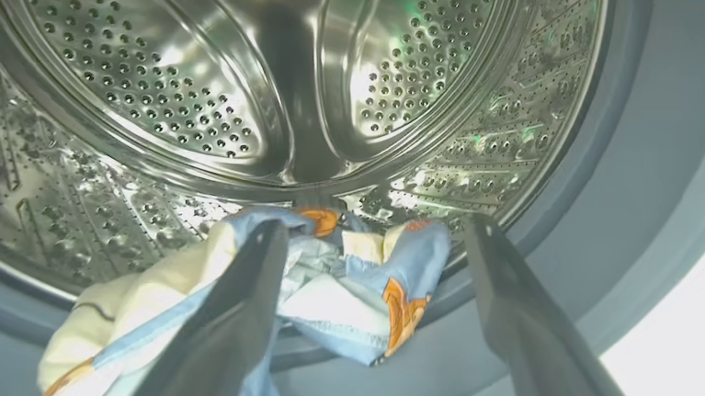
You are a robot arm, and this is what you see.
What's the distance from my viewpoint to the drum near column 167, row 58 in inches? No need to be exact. 17 inches
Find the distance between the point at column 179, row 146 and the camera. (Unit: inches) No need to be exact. 19 inches
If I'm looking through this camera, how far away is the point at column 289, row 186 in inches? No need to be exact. 21 inches
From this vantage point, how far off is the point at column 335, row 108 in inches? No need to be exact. 19 inches
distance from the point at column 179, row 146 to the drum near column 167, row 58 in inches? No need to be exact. 4 inches
